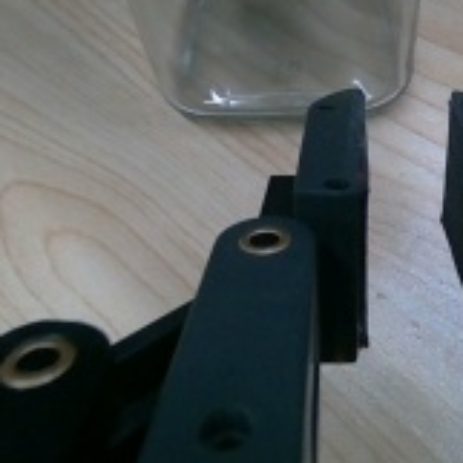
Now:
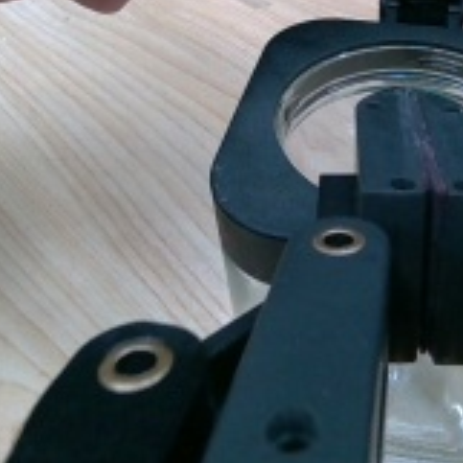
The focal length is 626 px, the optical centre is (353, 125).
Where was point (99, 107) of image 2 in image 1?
out of view
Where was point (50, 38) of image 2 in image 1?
out of view
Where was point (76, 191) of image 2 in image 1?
out of view
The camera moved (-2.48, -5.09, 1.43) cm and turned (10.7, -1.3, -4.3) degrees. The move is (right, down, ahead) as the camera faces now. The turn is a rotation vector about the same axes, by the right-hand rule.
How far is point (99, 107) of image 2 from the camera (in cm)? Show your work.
Match in image 1: out of view, so can't triangulate
Depth ≈ 25.9 cm
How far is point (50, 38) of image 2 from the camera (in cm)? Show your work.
Match in image 1: out of view, so can't triangulate
Depth ≈ 29.8 cm
